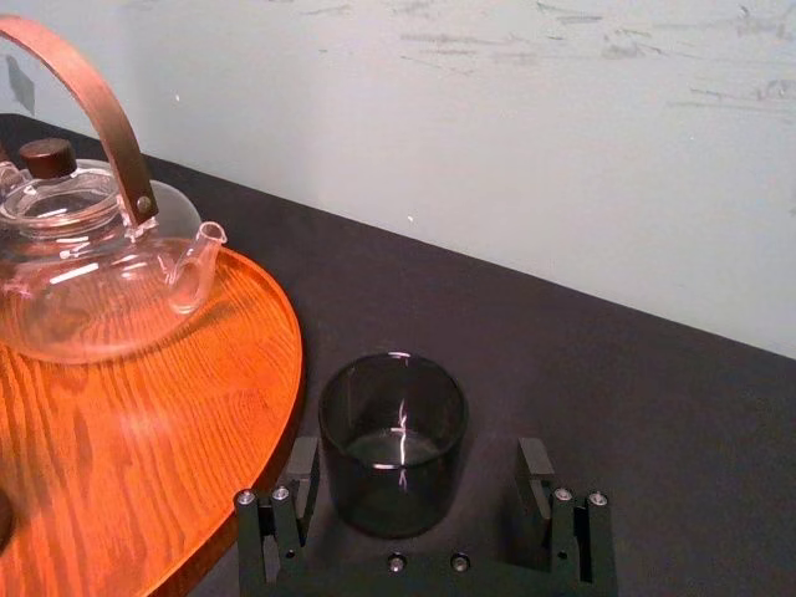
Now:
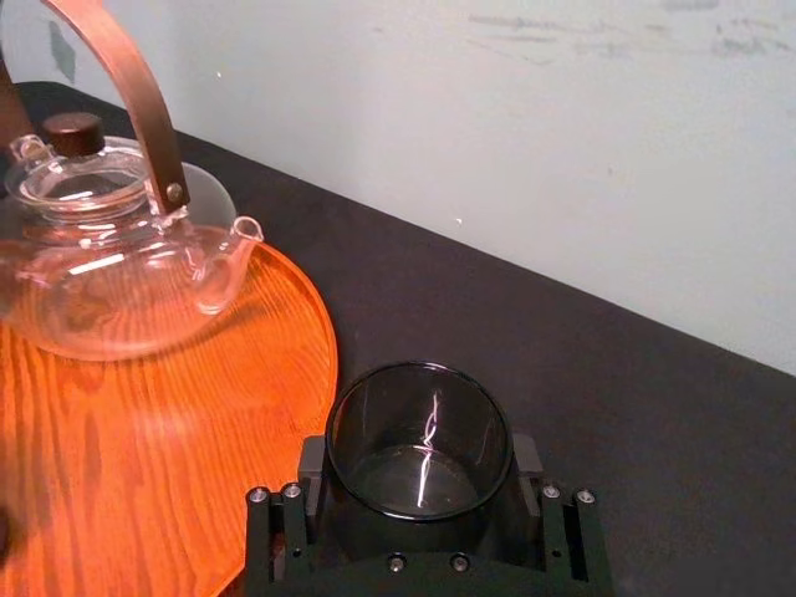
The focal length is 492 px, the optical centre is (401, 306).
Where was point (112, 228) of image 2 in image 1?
[87, 240]
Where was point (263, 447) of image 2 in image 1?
[238, 425]
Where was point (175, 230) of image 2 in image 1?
[146, 239]
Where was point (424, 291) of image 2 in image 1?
[380, 283]
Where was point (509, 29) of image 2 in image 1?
[435, 44]
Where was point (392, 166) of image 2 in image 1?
[345, 172]
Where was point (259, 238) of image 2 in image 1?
[223, 239]
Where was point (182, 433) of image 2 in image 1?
[164, 419]
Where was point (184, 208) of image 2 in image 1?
[153, 219]
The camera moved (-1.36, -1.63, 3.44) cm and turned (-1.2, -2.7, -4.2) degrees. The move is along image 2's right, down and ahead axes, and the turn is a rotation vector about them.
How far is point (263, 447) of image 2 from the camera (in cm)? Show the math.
Match in image 1: (238, 425)
Lens distortion: small
With the camera's turn undone = (238, 425) rotated by (1.2, 2.7, 4.2) degrees = (256, 401)
Parallax in y = 401 - 447 = -46 px
Pixels from centre = 401 - 306 = 95 px
Depth = (focal length · move down - pixels from centre · move ahead) / parallax = (492 · (-1.63) - 95 · 3.44) / (-46) = (-801.96 - 326.8) / (-46) = -1128.76 / (-46) = 24.5 cm
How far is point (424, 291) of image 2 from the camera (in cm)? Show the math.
Match in image 1: (380, 283)
Lens distortion: small
With the camera's turn undone = (380, 283) rotated by (1.2, 2.7, 4.2) degrees = (405, 272)
Parallax in x = 405 - 424 = -19 px
Pixels from centre = 405 - 401 = 4 px
Depth = (focal length · move right - pixels from centre · move ahead) / parallax = (492 · (-1.36) - 4 · 3.44) / (-19) = (-669.12 - 13.76) / (-19) = -682.88 / (-19) = 35.9 cm
